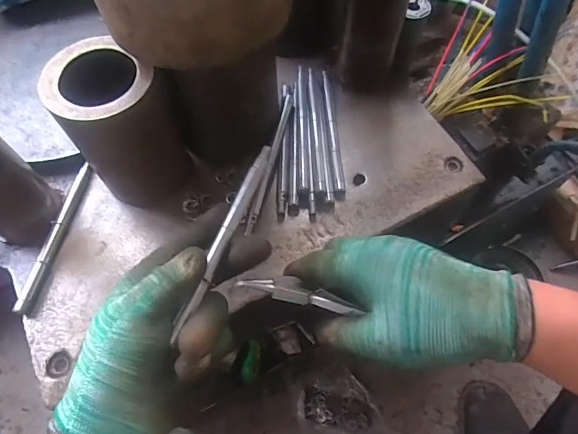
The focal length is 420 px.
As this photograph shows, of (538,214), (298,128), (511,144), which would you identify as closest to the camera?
(298,128)

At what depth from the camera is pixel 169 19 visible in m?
0.270

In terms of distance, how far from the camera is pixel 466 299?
263 mm

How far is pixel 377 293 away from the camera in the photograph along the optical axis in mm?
277

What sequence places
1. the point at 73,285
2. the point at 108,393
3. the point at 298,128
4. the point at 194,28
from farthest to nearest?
the point at 298,128
the point at 73,285
the point at 194,28
the point at 108,393

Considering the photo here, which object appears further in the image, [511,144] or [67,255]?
[511,144]

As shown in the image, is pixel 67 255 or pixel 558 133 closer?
pixel 67 255

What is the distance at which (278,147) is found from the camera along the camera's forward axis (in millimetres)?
442

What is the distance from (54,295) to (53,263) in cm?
3.3

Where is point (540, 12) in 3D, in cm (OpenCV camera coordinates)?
(27.5, -22.3, 46.0)

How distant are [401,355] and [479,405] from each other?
558 millimetres

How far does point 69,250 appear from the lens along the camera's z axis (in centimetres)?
41.2

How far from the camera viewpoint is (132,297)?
26.2 cm

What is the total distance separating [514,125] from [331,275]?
433mm

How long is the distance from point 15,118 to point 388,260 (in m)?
0.424

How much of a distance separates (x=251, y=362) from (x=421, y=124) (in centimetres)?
48.4

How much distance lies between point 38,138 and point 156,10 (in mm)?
257

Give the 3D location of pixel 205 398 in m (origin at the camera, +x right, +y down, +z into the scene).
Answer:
(-0.146, 0.317, 0.742)

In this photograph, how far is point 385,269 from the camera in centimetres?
27.7

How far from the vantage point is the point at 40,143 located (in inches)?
17.45

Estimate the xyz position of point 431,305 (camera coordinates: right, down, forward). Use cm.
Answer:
(8.8, 5.5, 26.3)

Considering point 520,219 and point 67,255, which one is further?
point 520,219

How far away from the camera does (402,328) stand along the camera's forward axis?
26.4cm
